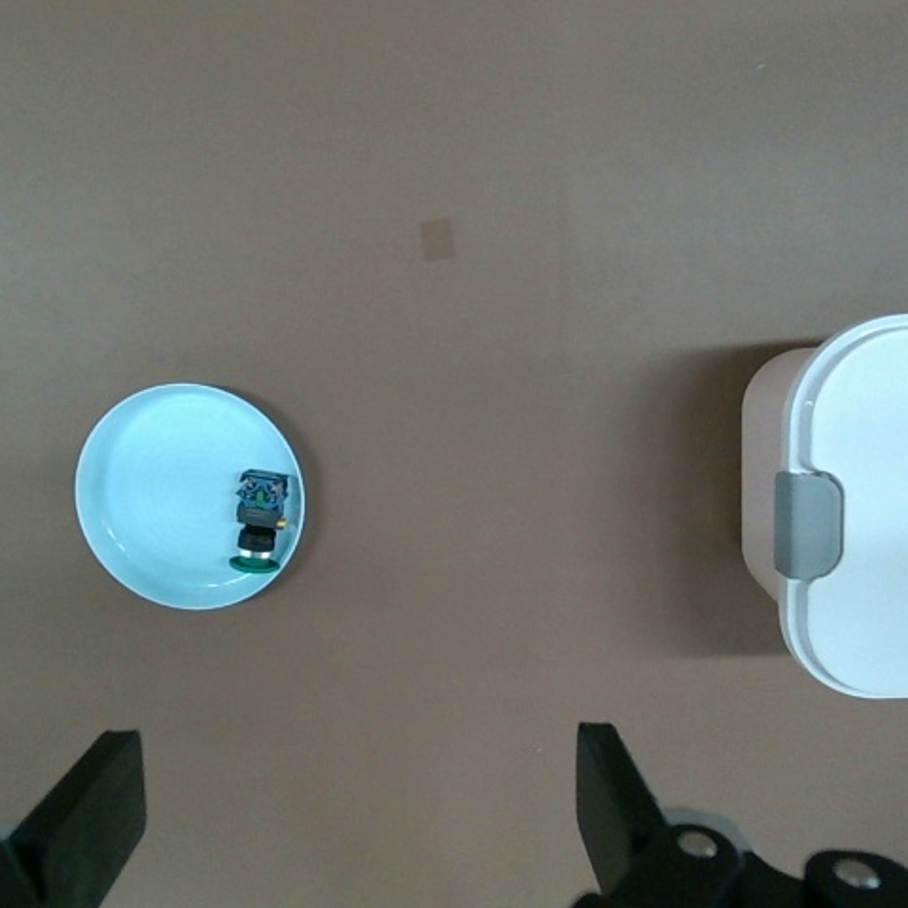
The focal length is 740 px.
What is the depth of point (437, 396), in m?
0.580
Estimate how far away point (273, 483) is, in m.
0.578
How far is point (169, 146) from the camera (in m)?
0.554
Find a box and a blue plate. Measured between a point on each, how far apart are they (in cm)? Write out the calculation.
Box: at (897, 511), depth ≈ 42.9 cm
Blue plate: at (150, 492), depth ≈ 59.7 cm
Difference across the image ≈ 49.9 cm
Depth difference = 59.7 − 42.9 = 16.8 cm
Distance = √(difference across the image² + depth difference²) = √(49.9² + 16.8²) = 52.7 cm
